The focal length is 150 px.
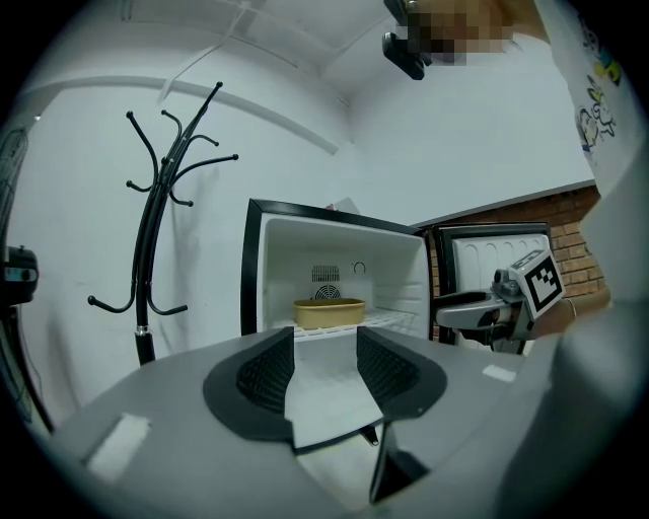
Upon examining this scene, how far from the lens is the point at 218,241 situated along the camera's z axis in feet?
1.77

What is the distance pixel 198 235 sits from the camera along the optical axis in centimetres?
49.4

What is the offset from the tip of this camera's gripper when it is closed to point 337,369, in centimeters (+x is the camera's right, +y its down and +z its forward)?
(2.5, 29.3, 30.0)

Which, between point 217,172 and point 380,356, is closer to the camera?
point 380,356

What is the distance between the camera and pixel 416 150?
77.5 cm

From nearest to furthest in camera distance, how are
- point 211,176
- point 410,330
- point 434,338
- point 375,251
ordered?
point 434,338 < point 410,330 < point 375,251 < point 211,176

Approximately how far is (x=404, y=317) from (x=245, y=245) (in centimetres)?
38.0

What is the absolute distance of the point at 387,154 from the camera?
36.74 inches

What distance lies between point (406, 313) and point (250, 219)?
418mm

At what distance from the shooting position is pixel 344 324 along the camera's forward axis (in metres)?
0.31

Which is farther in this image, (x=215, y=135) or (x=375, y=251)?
(x=215, y=135)

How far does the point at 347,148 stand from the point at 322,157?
0.26 metres

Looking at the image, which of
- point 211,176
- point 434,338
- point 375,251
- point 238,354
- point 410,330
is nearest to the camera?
point 238,354

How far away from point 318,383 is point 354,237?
0.42 meters

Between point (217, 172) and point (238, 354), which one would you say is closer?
point (238, 354)

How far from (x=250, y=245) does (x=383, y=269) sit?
400 millimetres

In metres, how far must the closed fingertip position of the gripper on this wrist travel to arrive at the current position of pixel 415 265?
0.34

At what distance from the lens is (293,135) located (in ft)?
2.84

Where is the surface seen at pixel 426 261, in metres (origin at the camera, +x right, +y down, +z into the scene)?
(0.250, 0.009, 0.344)

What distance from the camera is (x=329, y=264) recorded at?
466 mm

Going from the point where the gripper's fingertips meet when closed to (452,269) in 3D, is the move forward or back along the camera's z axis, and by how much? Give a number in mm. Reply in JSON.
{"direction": "forward", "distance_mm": 180}

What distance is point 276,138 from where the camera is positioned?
0.78 m

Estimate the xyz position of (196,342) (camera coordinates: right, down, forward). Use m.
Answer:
(-0.483, 0.314, 0.420)

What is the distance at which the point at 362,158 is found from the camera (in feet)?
3.63

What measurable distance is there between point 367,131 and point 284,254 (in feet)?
4.45

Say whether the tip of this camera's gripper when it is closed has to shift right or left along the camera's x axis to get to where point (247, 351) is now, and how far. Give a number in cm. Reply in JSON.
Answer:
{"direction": "left", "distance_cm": 4.8}

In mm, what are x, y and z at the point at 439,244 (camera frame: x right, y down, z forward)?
(264, -30, 310)
